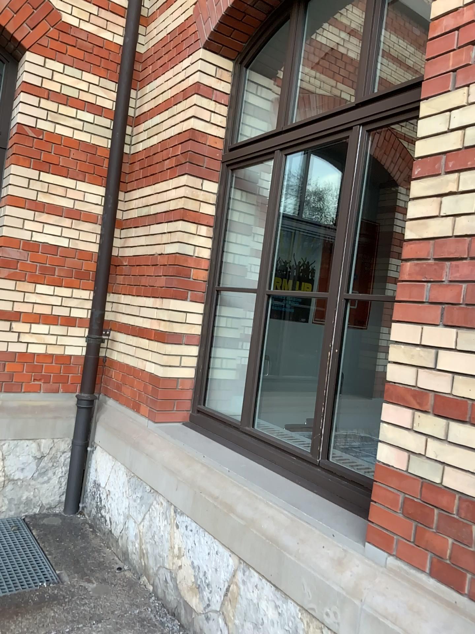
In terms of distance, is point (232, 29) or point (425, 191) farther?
point (232, 29)

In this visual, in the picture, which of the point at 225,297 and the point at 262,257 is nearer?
the point at 262,257

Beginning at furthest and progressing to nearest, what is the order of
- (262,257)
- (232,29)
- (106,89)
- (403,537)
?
1. (106,89)
2. (232,29)
3. (262,257)
4. (403,537)

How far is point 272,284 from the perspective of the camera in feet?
9.34

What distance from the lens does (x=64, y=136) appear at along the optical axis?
378cm

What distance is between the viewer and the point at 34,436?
12.2 ft

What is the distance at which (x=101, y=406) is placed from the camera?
377 centimetres

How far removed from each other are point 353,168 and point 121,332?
204 centimetres

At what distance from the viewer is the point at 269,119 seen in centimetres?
361

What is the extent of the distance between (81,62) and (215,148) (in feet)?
4.34

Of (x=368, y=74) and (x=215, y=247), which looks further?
(x=215, y=247)

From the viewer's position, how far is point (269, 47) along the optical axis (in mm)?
3348

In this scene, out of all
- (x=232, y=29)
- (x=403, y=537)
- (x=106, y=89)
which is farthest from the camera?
(x=106, y=89)

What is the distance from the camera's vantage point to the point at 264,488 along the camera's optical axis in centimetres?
237

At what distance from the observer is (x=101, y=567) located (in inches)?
119

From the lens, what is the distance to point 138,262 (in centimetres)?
368

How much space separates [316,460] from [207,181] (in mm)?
1833

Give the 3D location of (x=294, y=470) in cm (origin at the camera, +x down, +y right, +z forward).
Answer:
(76, 27, 248)

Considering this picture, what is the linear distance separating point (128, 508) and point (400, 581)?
1.96m

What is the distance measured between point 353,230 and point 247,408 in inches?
45.1

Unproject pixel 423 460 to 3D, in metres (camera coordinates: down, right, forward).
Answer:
(0.48, 0.60, 1.69)

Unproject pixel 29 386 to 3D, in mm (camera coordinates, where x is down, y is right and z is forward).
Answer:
(540, -1467, 3734)

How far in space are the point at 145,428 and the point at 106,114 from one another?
2297 millimetres
